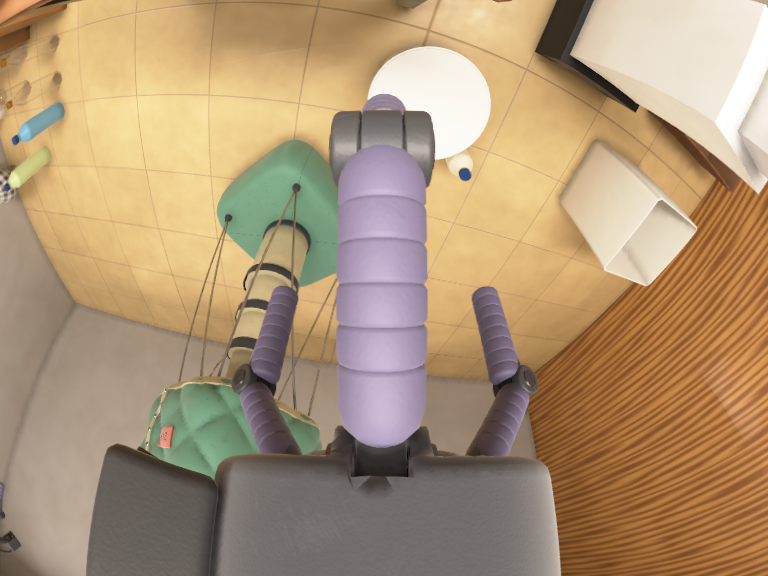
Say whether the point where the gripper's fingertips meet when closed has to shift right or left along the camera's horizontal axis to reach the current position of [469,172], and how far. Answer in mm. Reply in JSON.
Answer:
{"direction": "right", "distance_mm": 250}

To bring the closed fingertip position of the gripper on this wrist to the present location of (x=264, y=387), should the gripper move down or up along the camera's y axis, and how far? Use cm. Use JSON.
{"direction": "down", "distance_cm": 5.8}

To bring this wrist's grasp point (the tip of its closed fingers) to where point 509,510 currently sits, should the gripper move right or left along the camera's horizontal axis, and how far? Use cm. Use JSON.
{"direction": "right", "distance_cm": 1.9}

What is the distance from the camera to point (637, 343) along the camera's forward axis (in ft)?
4.58

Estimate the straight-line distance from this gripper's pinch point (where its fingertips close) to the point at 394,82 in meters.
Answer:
0.72

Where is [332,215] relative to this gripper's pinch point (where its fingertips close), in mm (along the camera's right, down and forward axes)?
(-171, -223, 873)

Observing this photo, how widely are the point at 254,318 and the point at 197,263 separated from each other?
3.109 feet

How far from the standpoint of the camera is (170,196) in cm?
111.8

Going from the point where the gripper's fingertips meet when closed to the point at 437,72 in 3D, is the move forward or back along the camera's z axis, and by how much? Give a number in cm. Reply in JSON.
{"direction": "forward", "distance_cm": 50.5}

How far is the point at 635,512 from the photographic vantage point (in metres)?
1.00

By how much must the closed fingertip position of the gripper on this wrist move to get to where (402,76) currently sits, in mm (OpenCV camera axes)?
(45, -506, 517)

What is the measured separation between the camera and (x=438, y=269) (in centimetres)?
145.8

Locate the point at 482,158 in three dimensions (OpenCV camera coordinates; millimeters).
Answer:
(358, -471, 1030)

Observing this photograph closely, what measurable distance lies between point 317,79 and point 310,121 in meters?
0.15

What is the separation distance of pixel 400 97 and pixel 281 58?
17.32 inches

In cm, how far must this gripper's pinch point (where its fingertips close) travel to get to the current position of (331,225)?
93.5

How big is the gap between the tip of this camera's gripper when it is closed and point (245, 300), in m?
0.59

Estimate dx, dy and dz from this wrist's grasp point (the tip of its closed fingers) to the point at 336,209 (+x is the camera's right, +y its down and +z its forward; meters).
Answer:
(-0.158, -0.244, 0.875)

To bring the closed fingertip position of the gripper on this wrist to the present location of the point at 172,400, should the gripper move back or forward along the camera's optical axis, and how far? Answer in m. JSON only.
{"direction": "forward", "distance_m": 0.358}

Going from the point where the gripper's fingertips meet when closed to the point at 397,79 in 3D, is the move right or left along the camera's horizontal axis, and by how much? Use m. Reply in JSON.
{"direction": "right", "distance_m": 0.033}
